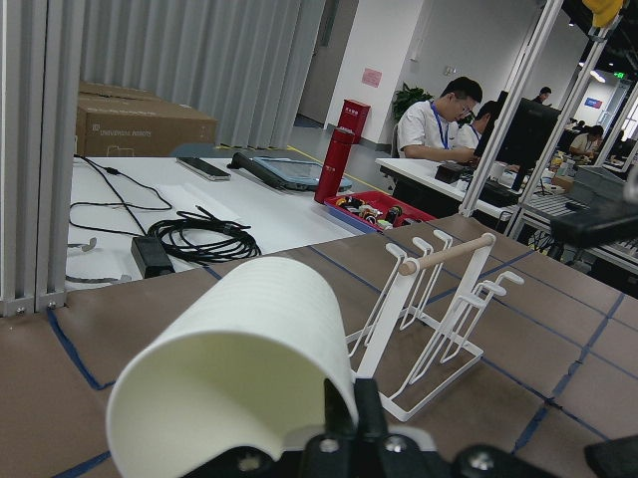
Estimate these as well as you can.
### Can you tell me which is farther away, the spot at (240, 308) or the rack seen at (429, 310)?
My answer is the rack seen at (429, 310).

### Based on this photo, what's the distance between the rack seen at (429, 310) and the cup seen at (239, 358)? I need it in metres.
About 0.651 m apart.

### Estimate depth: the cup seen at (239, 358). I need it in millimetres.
The cup seen at (239, 358) sits about 183 mm away.

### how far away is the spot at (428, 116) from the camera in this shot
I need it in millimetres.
Depth: 2810 mm.

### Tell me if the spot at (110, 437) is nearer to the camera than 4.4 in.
No.

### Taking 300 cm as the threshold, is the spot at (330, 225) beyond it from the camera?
No.

